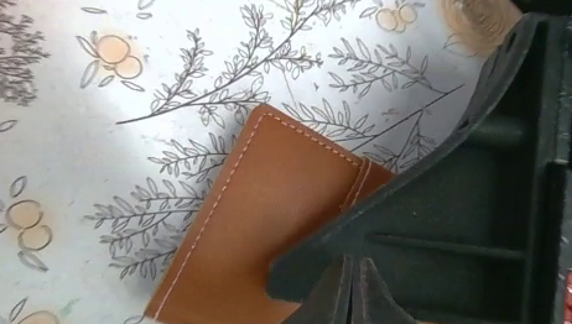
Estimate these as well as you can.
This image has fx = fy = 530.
Q1. If you measured from the camera, how much farther would pixel (14, 142) be than pixel (534, 313)?
A1. 3.8 cm

Q2. Estimate how far pixel (534, 313) lies from pixel (178, 188) in the physical scene.
A2. 12.3 cm

Q3. Give me the depth of pixel (494, 166).
A3. 16.0 cm

Q4. What distance is pixel (280, 108) from the camera at?
A4. 20.3 cm

Q5. Can you tell me which is farther away, pixel (487, 36) or pixel (31, 45)?
A5. pixel (487, 36)

Q6. Has pixel (178, 188) got more than 30 cm of space between it and the camera? Write 1 for yes and 0 for no.
A6. 0

